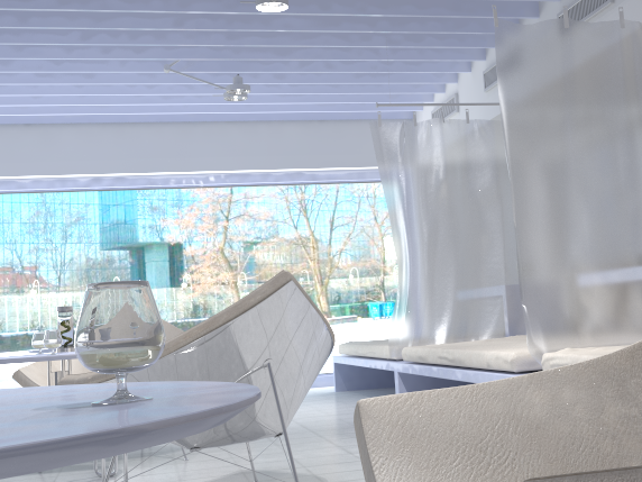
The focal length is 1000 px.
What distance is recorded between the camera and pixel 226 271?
35.4ft

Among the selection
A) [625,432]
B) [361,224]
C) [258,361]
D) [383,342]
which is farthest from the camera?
[361,224]

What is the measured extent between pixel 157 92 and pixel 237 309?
514 cm

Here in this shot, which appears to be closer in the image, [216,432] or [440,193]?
[216,432]

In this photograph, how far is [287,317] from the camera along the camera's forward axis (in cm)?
322

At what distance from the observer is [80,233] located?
1057 cm

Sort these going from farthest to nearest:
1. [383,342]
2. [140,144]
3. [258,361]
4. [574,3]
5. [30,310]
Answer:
[30,310] > [140,144] > [383,342] > [574,3] > [258,361]

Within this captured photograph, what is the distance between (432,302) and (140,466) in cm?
246

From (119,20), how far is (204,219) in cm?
473

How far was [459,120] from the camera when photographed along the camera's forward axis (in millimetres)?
6575

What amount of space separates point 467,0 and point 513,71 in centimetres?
212

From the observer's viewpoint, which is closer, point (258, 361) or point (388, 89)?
point (258, 361)

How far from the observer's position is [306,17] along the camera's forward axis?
6.41m

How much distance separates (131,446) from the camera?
1.96 feet

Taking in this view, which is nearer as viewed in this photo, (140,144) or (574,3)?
(574,3)

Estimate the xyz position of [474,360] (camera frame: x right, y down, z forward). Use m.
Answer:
(0.74, 0.58, 4.81)

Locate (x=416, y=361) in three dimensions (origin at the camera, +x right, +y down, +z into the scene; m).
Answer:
(0.57, 0.71, 5.85)

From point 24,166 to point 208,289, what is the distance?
8.61ft

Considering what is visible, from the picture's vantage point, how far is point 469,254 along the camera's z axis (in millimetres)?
6492

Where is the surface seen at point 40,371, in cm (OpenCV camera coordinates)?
(-134, 62, 498)

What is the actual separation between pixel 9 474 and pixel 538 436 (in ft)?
3.33

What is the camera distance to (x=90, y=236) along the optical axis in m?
10.6

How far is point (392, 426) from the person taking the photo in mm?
1425
